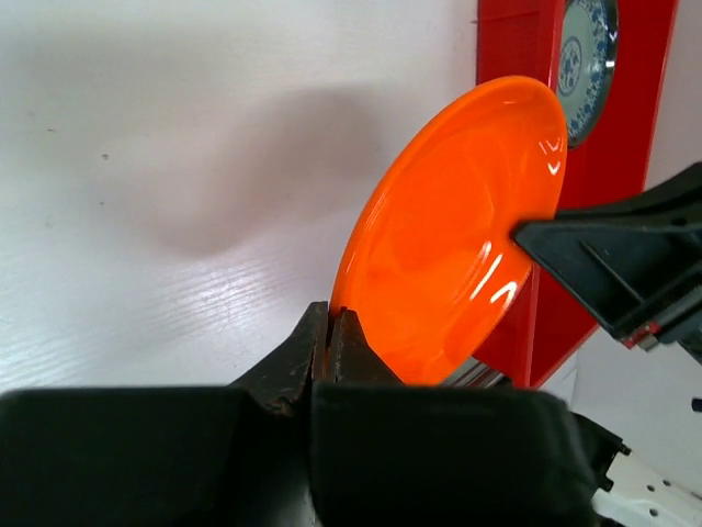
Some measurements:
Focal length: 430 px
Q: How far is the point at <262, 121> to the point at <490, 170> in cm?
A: ~13.9 cm.
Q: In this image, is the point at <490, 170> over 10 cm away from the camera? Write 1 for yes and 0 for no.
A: 1
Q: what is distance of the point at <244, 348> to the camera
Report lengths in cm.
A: ~28.7 cm.
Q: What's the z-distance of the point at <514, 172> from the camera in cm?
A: ~20.4 cm.
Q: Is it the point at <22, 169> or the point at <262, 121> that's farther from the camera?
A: The point at <262, 121>.
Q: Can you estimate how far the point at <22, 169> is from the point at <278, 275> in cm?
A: ~14.9 cm.
